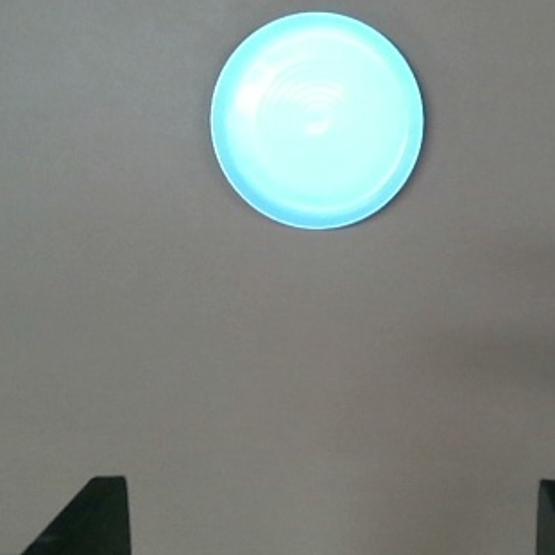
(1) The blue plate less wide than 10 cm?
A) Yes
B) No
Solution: B)
